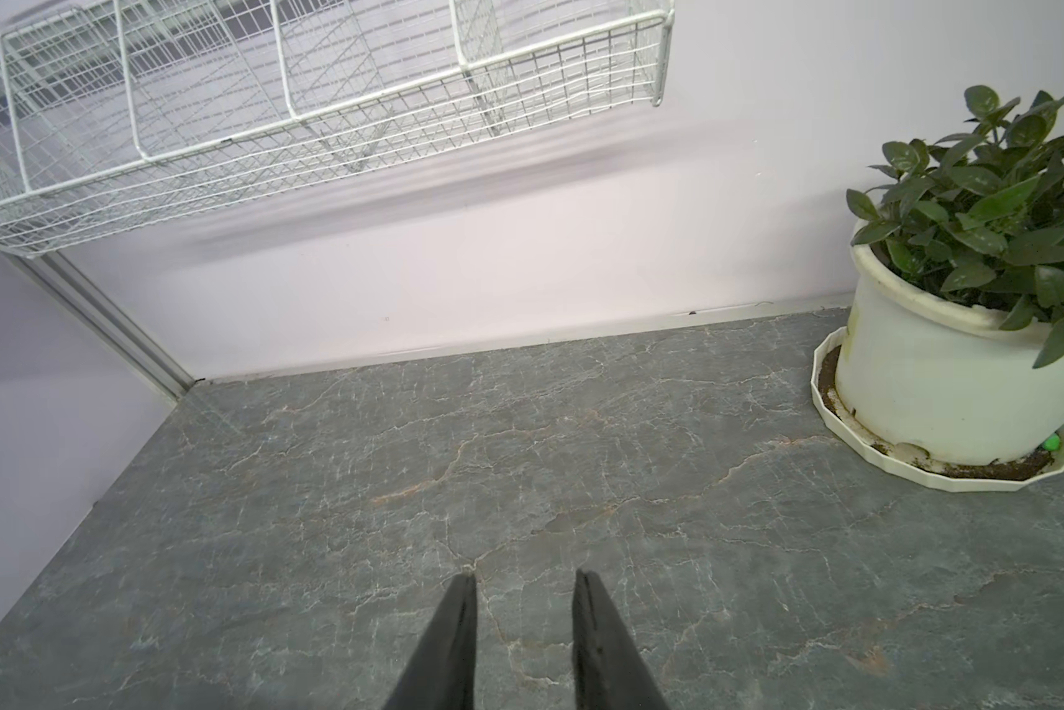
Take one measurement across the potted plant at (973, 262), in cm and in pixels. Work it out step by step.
Actual size ≈ 23.7 cm
Opposite edges: (973, 86), (973, 464)
Size in pixels = 464 - 86 = 378 px
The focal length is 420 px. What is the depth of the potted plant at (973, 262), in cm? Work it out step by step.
Depth = focal length × actual size / size in pixels = 420 × 23.7 / 378 = 26.3 cm
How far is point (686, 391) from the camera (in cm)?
42.3
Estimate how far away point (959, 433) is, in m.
0.29
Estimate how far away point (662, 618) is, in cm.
29.7
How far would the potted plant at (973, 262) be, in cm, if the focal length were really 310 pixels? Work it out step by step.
Depth = focal length × actual size / size in pixels = 310 × 23.7 / 378 = 19.4 cm
